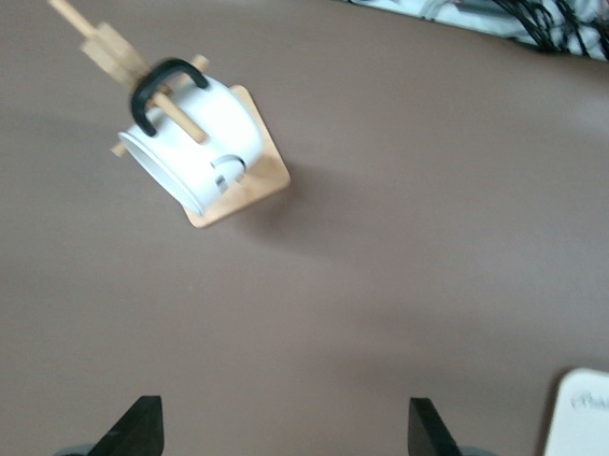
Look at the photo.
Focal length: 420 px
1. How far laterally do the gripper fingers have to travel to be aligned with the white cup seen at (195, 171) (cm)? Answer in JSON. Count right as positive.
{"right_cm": -8.2}
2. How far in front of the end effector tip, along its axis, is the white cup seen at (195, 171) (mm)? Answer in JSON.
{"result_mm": 175}
